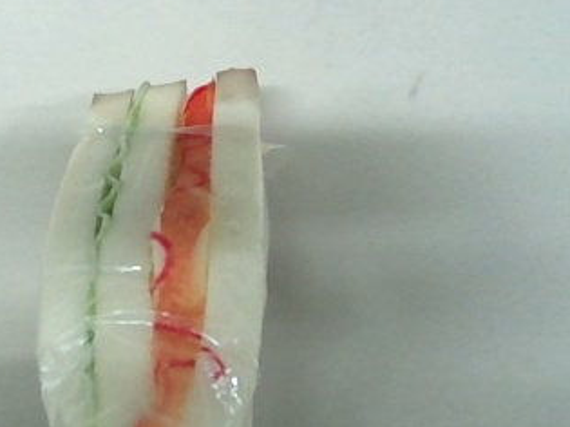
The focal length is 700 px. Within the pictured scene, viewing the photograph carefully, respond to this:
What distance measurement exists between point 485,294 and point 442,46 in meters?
0.09

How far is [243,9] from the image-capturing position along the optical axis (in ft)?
0.73

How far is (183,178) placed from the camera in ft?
0.49

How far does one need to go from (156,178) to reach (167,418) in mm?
52

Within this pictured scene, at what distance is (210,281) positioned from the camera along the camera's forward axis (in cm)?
13.6

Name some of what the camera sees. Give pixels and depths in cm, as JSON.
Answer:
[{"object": "sandwich", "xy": [151, 322], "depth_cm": 13.0}, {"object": "tray", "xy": [556, 160], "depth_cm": 25.7}]

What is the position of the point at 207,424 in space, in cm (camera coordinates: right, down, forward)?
(-1.4, 3.8, 12.4)

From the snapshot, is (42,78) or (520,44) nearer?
(42,78)

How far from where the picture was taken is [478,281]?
10.33 inches

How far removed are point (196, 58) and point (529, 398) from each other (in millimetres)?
179

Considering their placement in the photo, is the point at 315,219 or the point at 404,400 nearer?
the point at 315,219

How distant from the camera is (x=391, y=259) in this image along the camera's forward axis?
253mm

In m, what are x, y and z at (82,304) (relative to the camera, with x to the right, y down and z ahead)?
(-0.039, 0.018, 0.131)

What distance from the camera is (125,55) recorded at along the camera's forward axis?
0.720ft

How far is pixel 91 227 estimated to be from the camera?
141 mm

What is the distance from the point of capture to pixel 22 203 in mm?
223

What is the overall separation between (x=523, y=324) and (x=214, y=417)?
17.7 cm

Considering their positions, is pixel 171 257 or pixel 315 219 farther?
pixel 315 219
